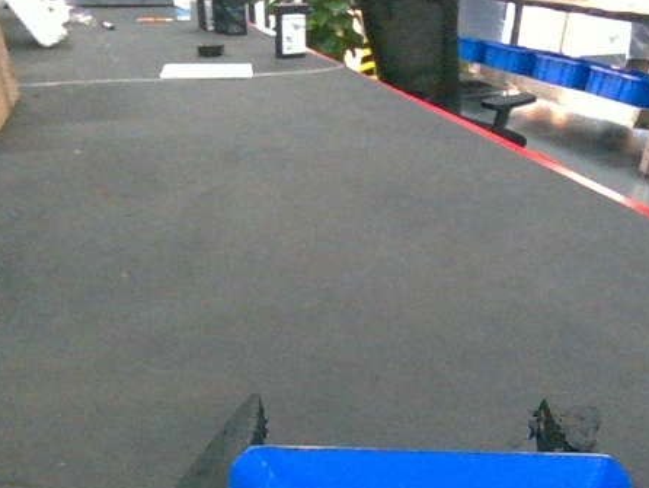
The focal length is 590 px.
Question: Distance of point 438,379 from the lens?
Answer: 43.6 cm

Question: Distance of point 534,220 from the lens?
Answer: 71.8 cm

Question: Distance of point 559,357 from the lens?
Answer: 46.4 cm

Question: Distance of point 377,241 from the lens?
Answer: 65.8 cm

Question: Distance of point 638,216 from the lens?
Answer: 73.1 cm

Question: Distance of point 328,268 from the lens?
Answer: 59.8 cm

